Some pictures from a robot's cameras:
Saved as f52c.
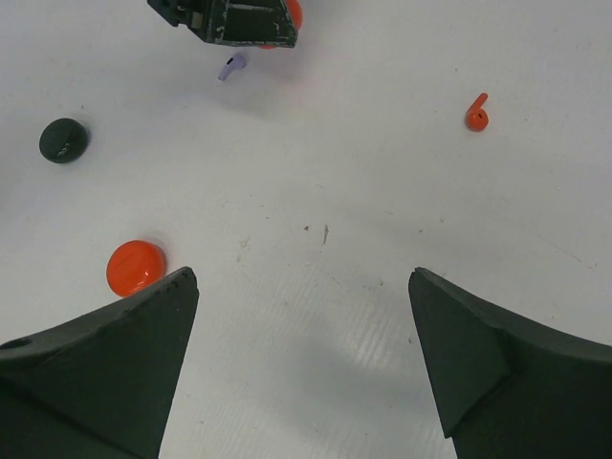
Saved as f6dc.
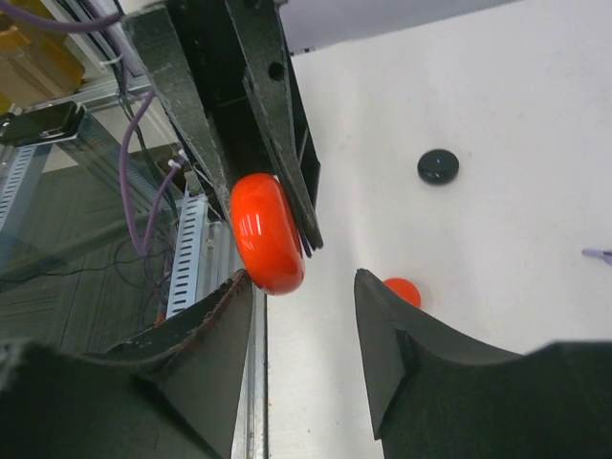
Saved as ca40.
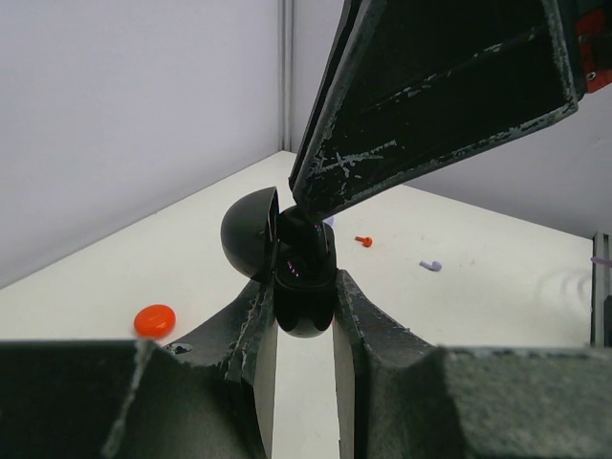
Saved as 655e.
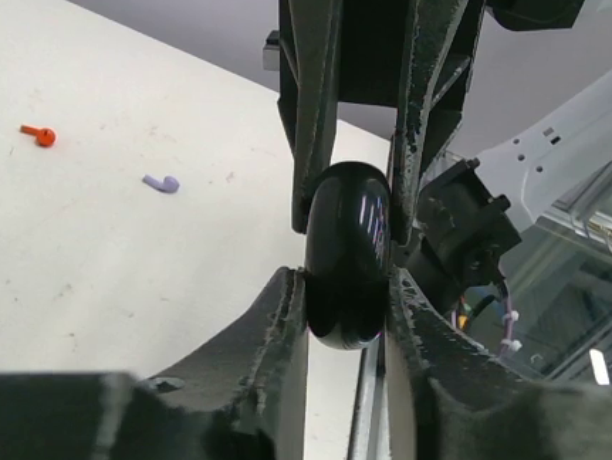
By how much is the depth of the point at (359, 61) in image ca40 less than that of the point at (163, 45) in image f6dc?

2.5 inches

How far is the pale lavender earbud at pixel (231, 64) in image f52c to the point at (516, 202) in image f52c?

11.0 inches

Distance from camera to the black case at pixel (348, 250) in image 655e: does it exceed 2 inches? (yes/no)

Yes

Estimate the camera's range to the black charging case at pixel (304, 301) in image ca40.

4.6 inches

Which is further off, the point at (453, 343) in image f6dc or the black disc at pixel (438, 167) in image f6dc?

The black disc at pixel (438, 167) in image f6dc

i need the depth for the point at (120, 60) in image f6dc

26.9 inches

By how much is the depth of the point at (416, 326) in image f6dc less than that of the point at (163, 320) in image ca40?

14.7 inches

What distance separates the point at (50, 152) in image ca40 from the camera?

21.2 inches

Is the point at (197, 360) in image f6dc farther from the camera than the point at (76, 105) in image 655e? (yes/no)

No

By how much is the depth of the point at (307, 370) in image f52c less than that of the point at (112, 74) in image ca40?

12.4 inches

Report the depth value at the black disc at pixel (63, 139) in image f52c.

14.7 inches

